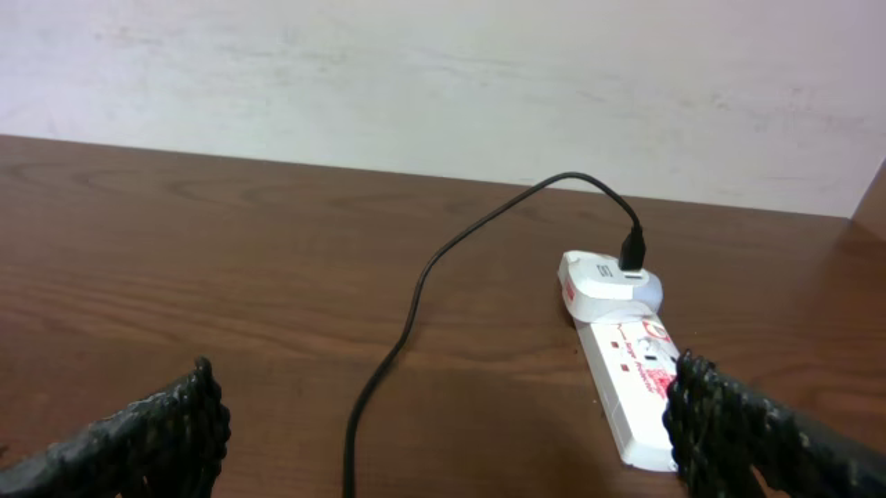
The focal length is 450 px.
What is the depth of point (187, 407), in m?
0.084
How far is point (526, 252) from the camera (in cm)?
46.2
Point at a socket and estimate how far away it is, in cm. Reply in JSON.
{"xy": [630, 365], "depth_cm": 30.5}
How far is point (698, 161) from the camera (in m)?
0.594
